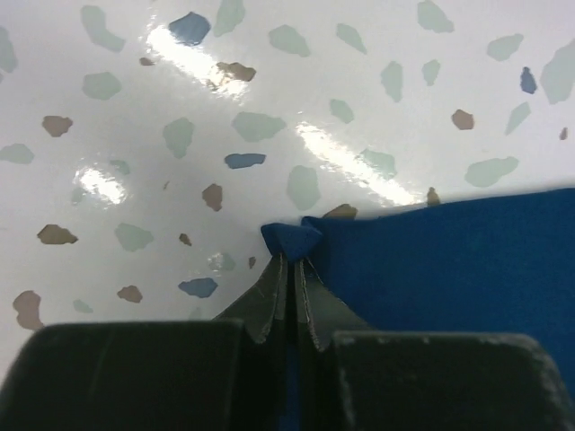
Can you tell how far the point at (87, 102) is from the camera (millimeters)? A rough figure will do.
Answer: 137 mm.
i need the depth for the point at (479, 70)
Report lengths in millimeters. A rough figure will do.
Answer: 145 mm.
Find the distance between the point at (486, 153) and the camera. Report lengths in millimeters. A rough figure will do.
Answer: 151 mm.
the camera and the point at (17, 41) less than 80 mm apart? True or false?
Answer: False.
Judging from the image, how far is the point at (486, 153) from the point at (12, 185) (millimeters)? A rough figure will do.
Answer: 197 mm.
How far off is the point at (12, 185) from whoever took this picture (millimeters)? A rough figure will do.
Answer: 140 mm.
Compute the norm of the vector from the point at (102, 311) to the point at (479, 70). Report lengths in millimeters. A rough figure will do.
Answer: 189 mm.
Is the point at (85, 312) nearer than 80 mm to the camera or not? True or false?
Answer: False.
